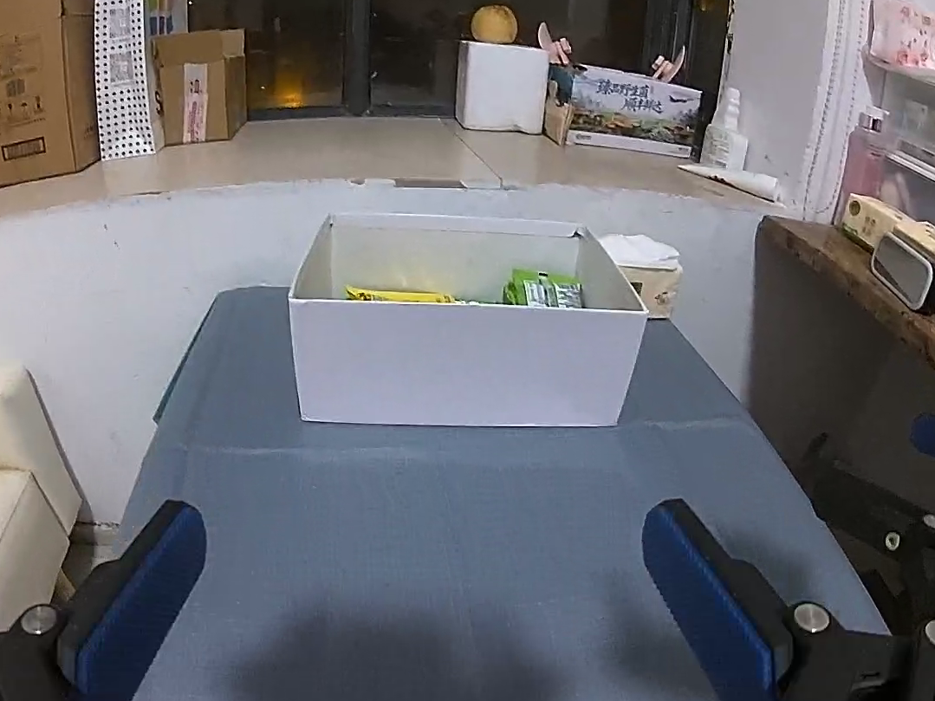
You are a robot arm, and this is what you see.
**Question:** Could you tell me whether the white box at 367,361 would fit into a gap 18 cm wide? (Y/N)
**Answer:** N

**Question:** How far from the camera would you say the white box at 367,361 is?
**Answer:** That's 42.0 cm.

